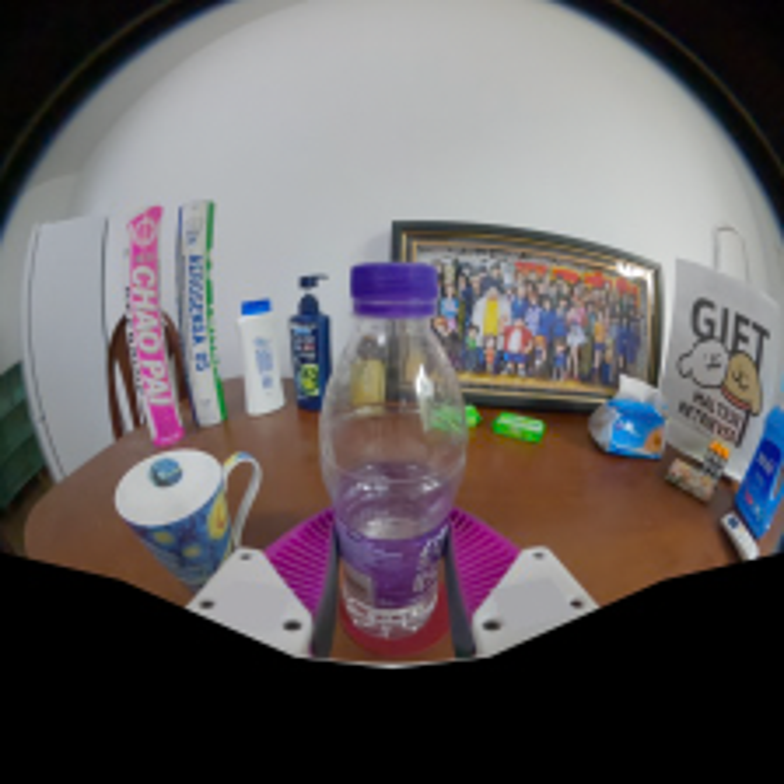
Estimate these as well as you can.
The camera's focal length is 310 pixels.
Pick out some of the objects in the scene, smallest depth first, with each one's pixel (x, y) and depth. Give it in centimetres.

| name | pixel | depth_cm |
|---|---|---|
| blue patterned mug | [173, 502] | 19.7 |
| white toothpaste box | [194, 253] | 36.8 |
| blue tissue pack | [621, 425] | 38.3 |
| green packet | [509, 425] | 45.9 |
| blue bottle | [309, 327] | 49.2 |
| white bottle | [264, 383] | 51.0 |
| framed group photo | [523, 316] | 52.9 |

